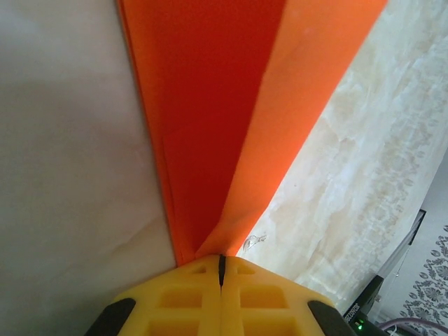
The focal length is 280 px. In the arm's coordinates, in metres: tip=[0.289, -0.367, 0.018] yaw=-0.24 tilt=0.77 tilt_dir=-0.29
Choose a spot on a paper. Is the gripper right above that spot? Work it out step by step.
Paper: pixel (210, 105)
Going straight down, the gripper lands at: (215, 265)
Error right in the picture ≈ -0.004 m
Error up in the picture ≈ 0.057 m
Picture right, in the arm's axes = (cos(yaw), sin(yaw)) = (cos(-0.24), sin(-0.24)) = (0.971, -0.238)
Picture up, in the arm's axes = (-sin(yaw), cos(yaw)) = (0.238, 0.971)
Move = error right × picture right + error up × picture up = -0.004 × (0.971, -0.238) + 0.057 × (0.238, 0.971) = (0.010, 0.056) m
Target = tip + move = (0.289, -0.367) + (0.010, 0.056) = (0.299, -0.311) m
Distance to move = √(0.010² + 0.056²) = 0.057 m
Lined up (within 0.02 m)? 0.057 ≥ 0.02, so no
